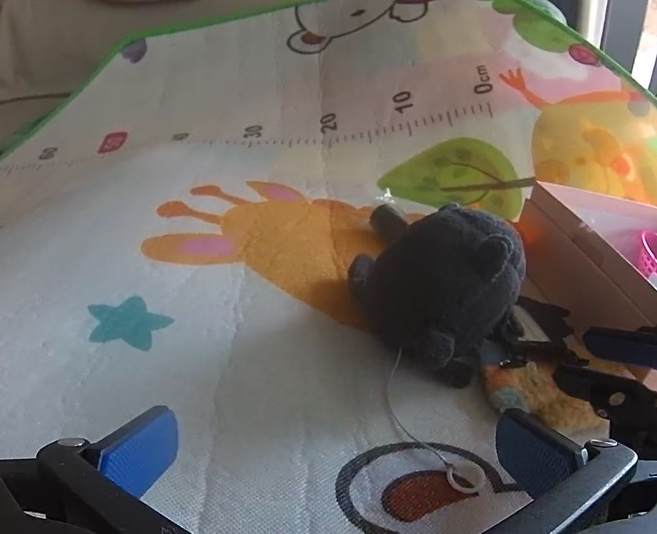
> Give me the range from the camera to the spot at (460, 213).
24.6 cm.
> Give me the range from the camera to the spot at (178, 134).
65.3 cm.
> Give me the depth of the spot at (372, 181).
54.8 cm.
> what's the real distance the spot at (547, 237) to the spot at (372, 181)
23.6 cm.
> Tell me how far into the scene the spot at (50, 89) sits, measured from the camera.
107.5 cm.
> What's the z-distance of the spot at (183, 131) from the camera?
66.1 cm.
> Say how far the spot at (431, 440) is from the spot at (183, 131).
57.7 cm.
